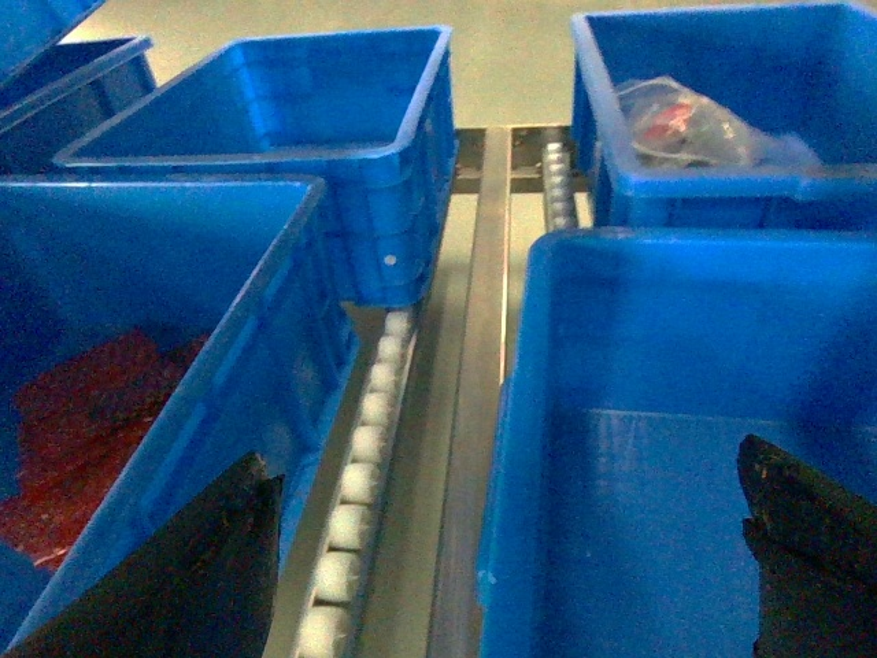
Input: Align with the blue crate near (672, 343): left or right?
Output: right
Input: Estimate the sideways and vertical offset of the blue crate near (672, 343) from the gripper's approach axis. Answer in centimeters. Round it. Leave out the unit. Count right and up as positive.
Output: (14, -12)
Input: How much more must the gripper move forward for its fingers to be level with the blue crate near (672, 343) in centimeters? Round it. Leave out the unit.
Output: 24
